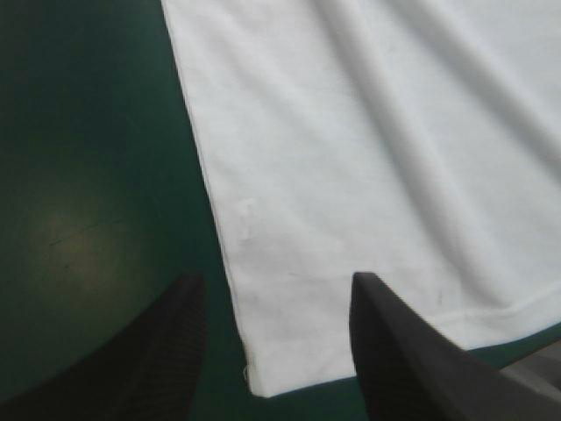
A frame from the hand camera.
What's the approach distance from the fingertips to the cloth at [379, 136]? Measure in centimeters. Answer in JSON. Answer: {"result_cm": 12.4}
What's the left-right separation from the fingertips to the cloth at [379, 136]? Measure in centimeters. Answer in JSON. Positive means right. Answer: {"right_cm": 5.4}
